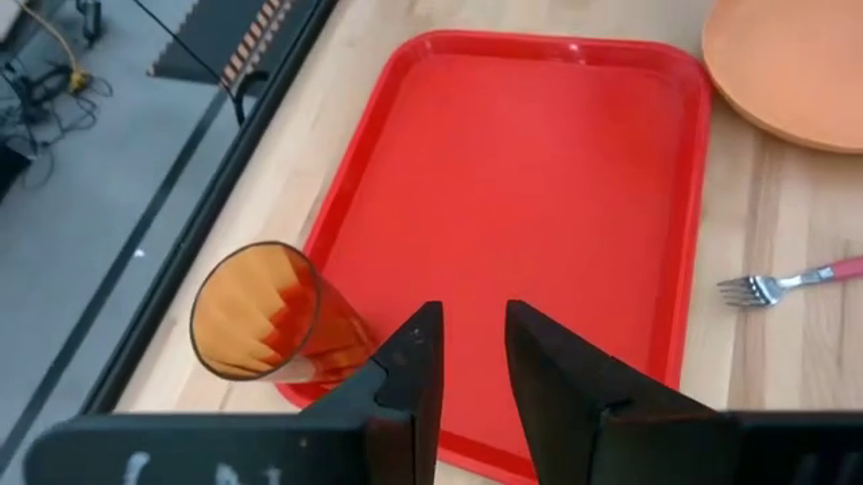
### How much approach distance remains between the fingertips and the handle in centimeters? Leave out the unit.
22.8

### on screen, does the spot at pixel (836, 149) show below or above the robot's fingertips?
above

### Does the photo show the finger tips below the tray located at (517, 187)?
yes

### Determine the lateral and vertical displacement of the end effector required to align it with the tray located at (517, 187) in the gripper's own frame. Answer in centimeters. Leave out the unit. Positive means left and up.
(-7.2, -4.1)

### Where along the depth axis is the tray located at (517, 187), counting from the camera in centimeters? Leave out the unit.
44.8

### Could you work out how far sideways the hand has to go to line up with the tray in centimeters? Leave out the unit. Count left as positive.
-7.2

